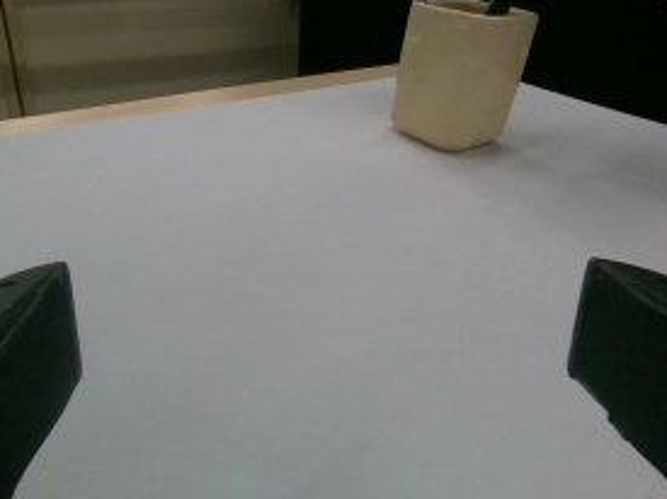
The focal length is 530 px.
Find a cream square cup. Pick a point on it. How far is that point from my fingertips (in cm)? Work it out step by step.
Where the fingertips would meet: pixel (317, 282), depth ≈ 11.4 cm
Cream square cup: pixel (466, 47), depth ≈ 39.6 cm
Forward = object depth − fingertip depth = 39.6 − 11.4 = 28.2 cm
Right of the fingertips ≈ 13.7 cm
Down from the fingertips ≈ -15.9 cm
Straight-line distance = √(forward² + right² + down²) = √(28.2² + 13.7² + (-15.9)²) = 35.2 cm
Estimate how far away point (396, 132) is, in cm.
47.7
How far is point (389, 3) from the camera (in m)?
1.193
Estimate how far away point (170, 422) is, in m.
0.198
